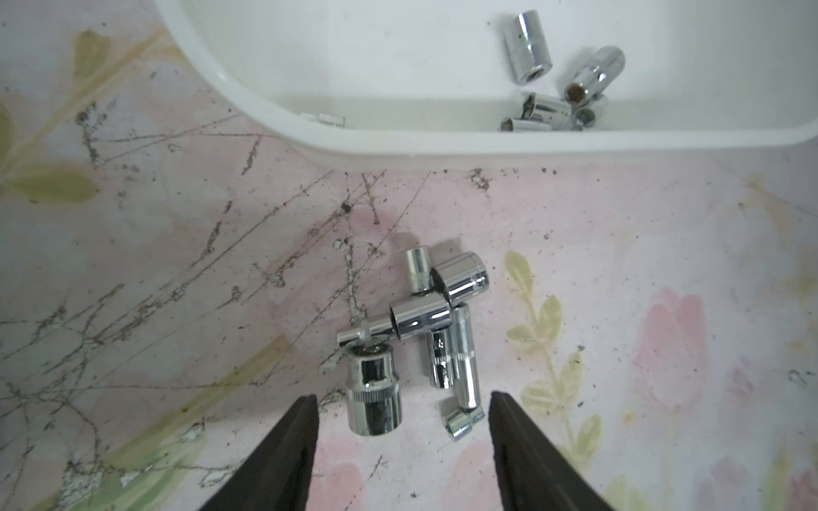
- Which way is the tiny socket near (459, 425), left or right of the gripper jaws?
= right
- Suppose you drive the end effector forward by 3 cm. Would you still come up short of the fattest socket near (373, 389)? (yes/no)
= No.
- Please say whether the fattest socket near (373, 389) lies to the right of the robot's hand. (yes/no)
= No.
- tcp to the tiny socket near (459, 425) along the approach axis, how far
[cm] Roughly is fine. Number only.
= 2
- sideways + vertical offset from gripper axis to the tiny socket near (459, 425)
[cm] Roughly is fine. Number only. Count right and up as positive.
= (3, -4)
